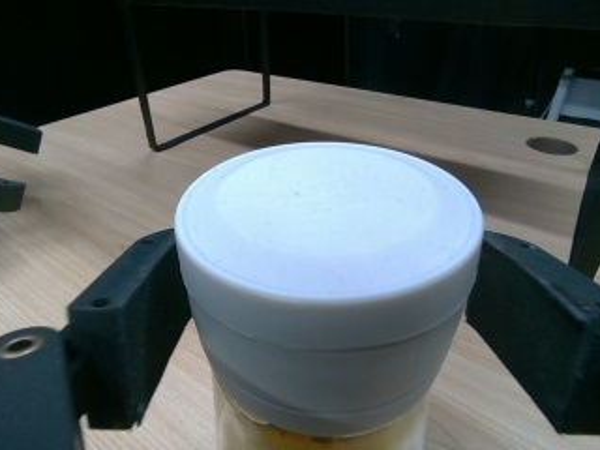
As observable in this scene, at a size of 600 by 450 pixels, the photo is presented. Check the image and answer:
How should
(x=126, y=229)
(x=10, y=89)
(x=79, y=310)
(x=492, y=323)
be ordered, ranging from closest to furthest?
(x=79, y=310) → (x=492, y=323) → (x=126, y=229) → (x=10, y=89)

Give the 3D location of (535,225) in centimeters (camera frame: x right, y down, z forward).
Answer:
(16.1, 0.1, 28.1)

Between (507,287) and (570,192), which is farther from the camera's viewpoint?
(570,192)

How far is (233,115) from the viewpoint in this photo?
0.459m

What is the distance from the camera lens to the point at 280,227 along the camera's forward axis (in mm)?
70

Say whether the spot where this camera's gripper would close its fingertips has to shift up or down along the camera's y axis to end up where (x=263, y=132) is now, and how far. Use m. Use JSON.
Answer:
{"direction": "up", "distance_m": 0.104}

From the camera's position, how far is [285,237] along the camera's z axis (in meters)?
0.068

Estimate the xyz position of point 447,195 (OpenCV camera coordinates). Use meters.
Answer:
(0.028, -0.005, 0.077)

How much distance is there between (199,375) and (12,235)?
18.3 cm

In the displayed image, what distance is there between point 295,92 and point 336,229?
513 mm

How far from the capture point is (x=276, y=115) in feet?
1.550

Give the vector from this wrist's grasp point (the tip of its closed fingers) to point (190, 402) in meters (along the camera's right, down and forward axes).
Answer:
(-0.054, 0.069, 0.060)

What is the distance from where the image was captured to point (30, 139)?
1.000ft

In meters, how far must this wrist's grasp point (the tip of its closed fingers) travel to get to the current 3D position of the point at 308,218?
0.042

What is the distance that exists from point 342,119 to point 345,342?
427 mm

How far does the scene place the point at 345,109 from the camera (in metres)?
0.493

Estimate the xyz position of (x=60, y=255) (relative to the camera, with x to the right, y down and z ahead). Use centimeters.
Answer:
(-15.0, 1.9, 25.3)

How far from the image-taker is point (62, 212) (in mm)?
295

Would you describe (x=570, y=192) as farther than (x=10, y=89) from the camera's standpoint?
No

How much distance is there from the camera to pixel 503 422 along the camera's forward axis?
169 millimetres

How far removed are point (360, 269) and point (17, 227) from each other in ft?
0.976

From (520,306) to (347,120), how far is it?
1.336 feet

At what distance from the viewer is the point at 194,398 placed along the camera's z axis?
174 millimetres

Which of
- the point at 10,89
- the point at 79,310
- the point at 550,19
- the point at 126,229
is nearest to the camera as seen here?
the point at 79,310

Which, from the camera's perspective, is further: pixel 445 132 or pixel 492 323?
pixel 445 132

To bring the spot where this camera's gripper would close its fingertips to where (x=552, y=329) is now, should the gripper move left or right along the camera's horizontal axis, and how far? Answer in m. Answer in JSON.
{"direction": "right", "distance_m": 0.034}

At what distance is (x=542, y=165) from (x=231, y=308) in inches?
15.06
